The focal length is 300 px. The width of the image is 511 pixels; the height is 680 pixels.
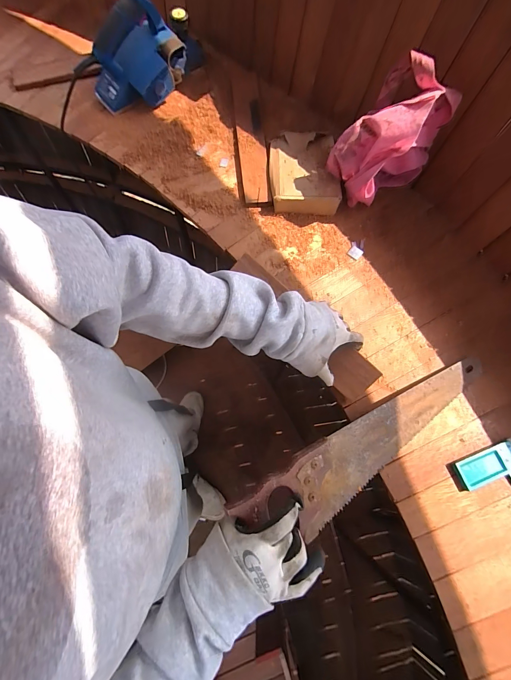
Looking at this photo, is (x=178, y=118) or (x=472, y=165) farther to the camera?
(x=178, y=118)

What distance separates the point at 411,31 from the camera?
0.515 metres

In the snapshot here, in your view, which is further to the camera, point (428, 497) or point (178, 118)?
point (178, 118)

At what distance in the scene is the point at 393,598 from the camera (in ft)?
3.427

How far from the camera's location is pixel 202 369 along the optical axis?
1.318 metres

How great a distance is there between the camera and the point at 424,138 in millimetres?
497

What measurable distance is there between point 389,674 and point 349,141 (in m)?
1.577

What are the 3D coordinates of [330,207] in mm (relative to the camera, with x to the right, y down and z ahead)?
(147, -259, 575)

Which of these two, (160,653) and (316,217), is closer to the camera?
(160,653)

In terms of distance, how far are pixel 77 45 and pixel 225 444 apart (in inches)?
51.45

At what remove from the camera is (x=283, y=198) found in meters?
0.560

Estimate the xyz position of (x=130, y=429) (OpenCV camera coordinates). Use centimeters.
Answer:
(-11.8, 8.5, 27.9)

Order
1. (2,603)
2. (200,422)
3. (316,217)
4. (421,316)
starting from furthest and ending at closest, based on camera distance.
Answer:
(200,422), (316,217), (421,316), (2,603)

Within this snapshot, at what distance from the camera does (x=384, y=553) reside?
108.7 cm

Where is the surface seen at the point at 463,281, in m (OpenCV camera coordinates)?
(0.398, -0.113, 0.565)

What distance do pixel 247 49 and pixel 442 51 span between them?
753 mm

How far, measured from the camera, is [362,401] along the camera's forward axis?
473mm

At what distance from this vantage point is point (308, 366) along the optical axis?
420 millimetres

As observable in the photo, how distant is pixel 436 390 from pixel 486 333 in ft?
0.548

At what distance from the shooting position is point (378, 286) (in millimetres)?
548

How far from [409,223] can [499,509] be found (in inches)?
20.44

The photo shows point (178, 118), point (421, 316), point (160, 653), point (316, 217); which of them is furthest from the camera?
point (178, 118)

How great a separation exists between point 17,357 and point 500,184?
2.438ft
